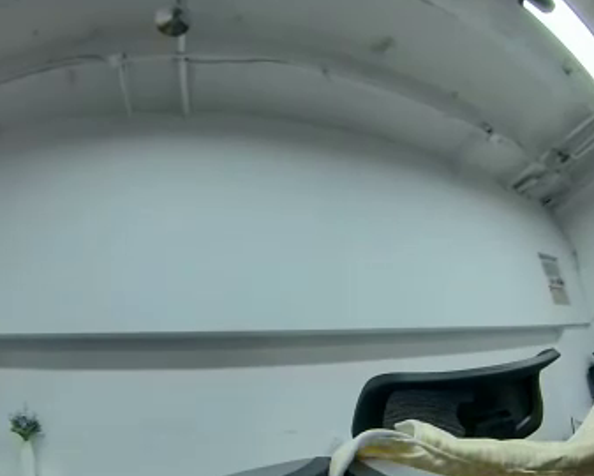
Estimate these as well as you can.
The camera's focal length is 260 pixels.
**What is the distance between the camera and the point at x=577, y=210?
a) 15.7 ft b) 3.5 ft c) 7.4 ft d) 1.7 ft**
c)

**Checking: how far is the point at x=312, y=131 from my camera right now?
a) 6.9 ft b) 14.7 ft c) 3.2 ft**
a)

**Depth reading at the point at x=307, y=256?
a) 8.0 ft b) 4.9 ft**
b)

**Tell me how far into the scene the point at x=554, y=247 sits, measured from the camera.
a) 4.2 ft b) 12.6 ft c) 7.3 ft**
c)

